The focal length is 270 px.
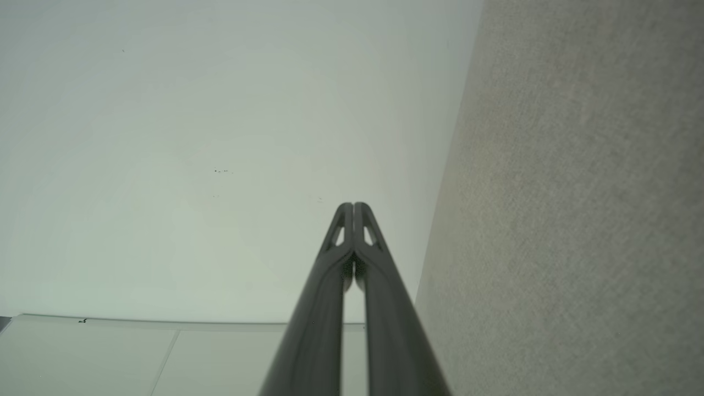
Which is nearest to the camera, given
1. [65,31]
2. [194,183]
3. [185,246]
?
[65,31]

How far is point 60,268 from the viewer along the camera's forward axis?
795 mm

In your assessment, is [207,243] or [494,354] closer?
[494,354]

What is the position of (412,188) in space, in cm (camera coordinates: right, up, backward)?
(15.5, 1.8, -68.5)

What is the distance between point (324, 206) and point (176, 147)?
0.383m

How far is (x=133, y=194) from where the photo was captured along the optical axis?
674 millimetres

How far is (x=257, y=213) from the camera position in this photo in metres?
0.733

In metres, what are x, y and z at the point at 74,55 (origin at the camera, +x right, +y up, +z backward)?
(-0.549, 0.276, -0.499)

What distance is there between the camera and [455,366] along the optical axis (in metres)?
0.322

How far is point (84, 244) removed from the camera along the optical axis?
0.750 meters

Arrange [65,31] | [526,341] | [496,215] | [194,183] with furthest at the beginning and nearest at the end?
[194,183] > [65,31] > [496,215] > [526,341]

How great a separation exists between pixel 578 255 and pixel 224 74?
623mm

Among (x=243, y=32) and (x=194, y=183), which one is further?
(x=194, y=183)

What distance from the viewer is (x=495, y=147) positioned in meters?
0.237

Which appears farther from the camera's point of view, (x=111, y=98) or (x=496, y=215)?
(x=111, y=98)

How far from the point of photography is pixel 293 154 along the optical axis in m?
0.639

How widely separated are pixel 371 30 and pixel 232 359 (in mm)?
994

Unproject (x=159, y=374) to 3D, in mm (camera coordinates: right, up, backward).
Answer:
(-586, -547, -785)

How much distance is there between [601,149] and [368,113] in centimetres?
48.4

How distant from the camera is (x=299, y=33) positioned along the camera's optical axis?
19.81 inches

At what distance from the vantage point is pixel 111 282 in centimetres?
83.3

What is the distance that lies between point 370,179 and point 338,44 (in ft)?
1.000

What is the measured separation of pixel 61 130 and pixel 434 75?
32.75 inches
